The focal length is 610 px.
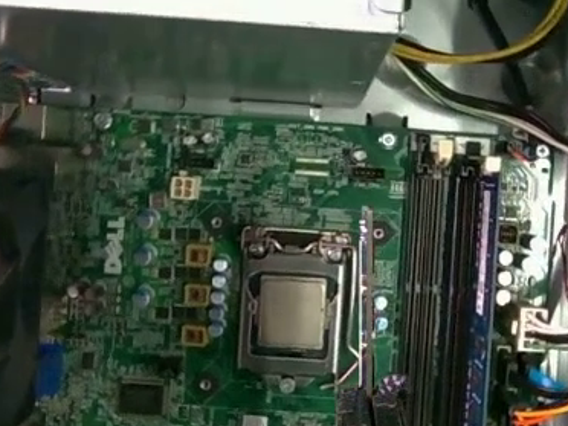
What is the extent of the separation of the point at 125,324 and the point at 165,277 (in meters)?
0.03

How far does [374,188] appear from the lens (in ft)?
0.92

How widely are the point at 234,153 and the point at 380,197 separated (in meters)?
0.07

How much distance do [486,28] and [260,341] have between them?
18.3 cm

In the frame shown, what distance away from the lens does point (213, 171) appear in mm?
284

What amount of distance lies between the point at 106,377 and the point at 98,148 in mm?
106

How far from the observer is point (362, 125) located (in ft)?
0.91

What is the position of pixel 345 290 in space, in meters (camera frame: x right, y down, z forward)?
(0.029, 0.035, 0.278)

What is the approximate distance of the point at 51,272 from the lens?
0.952 feet

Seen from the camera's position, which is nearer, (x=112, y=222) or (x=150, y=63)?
(x=150, y=63)

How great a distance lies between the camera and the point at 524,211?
0.28 meters

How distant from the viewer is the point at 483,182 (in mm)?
262

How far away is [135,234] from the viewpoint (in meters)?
0.29

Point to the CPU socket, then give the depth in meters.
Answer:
(292, 310), 0.278 meters

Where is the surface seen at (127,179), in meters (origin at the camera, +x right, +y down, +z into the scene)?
(-0.072, -0.016, 0.286)

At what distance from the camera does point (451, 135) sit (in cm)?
27.6

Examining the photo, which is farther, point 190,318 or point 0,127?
point 190,318

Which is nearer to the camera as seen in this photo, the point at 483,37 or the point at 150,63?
the point at 150,63
